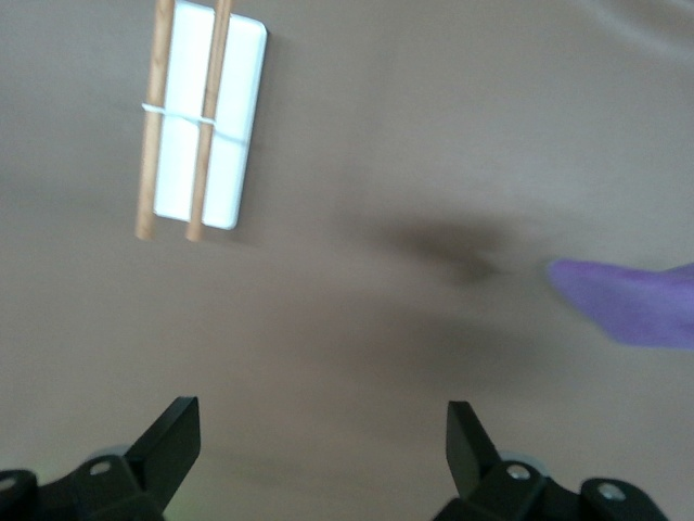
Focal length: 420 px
How far off is the spot at pixel column 318, row 359 from whoever took this picture? [m] Roughly is fine. -> ~0.59 m
depth from camera for the spot at pixel column 405, row 398
[m] Roughly is fine. -> ~0.62 m
Let me know the depth of the spot at pixel column 629, row 436. [m] Roughly is fine. -> ~0.66 m
What depth would a depth sensor at the camera report for the spot at pixel column 89, row 290? [m] Roughly is fine. -> ~0.54 m
